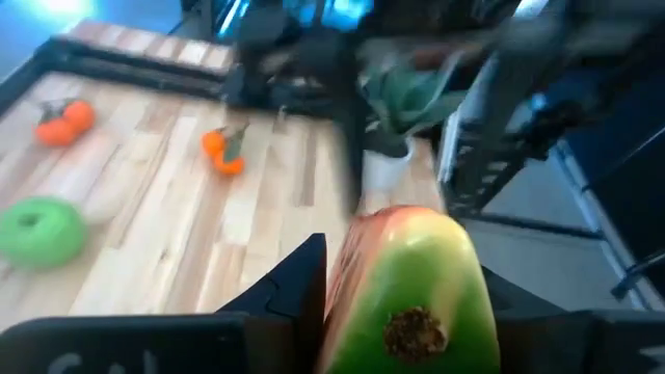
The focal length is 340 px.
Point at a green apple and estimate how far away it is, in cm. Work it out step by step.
Location: (43, 223)
Opposite edges: (43, 196), (43, 267)
Apparent size = 267 − 196 = 71 px
Actual size ≈ 7.8 cm
Distance = focal length × actual size / apparent size = 340 × 7.8 / 71 = 37.4 cm
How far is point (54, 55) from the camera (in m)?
0.595
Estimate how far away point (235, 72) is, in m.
0.676
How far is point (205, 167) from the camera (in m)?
0.538
